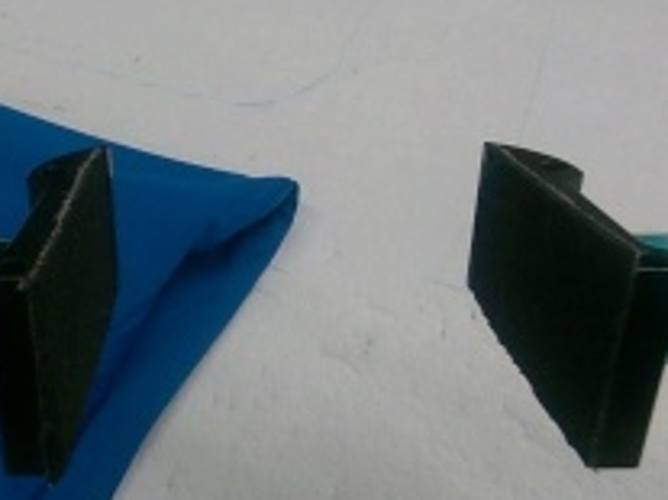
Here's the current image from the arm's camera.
**Taking 0.095 meters as the threshold, is the spot at x=446, y=201 beyond it from the camera? (Y/N)**
Y.

**what is distance between the spot at x=311, y=153 and the spot at x=195, y=453**
Approx. 0.110 meters.

**how far away is the spot at x=469, y=356 from the camera in this shot**
Approx. 0.189 meters.

**How much farther away does the spot at x=398, y=91 sit than the spot at x=195, y=453?**
Approx. 0.093 meters.

